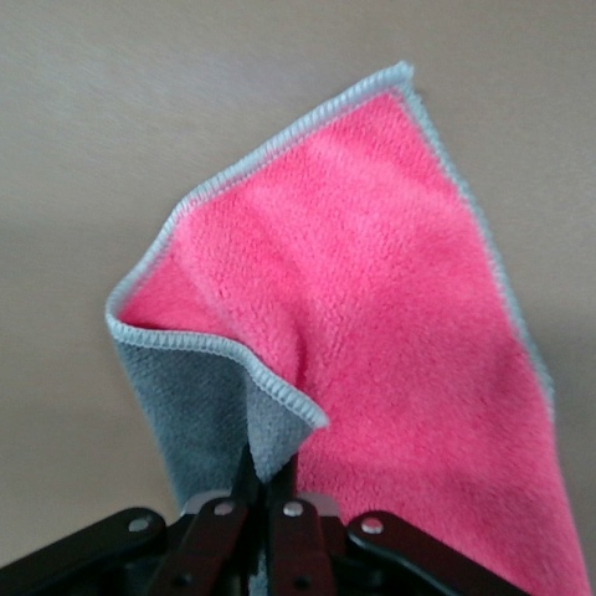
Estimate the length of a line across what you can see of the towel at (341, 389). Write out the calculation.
True size ≈ 12.6 cm
Edge pixels: (166, 462), (520, 317)
Size in the image = sqrt((520 - 166)^2 + (462 - 317)^2) = 383 px
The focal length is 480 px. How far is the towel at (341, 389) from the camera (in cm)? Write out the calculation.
Depth = focal length * true size / size in the image = 480 * 12.6 / 383 = 15.8 cm
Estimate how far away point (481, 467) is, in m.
0.159
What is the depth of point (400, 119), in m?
0.147
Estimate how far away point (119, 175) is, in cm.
15.8
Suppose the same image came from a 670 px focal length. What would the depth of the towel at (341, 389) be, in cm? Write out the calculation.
Depth = focal length * true size / size in the image = 670 * 12.6 / 383 = 22.0 cm
